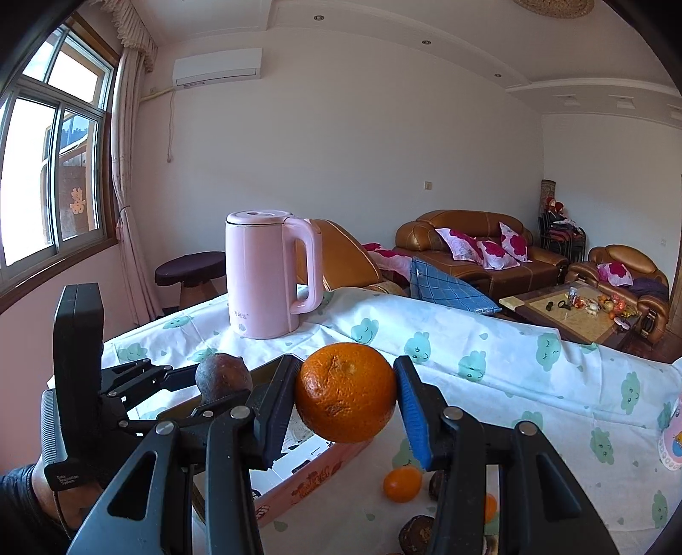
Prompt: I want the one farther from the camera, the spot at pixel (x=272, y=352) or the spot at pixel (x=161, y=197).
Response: The spot at pixel (x=161, y=197)

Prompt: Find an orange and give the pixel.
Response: (x=345, y=393)

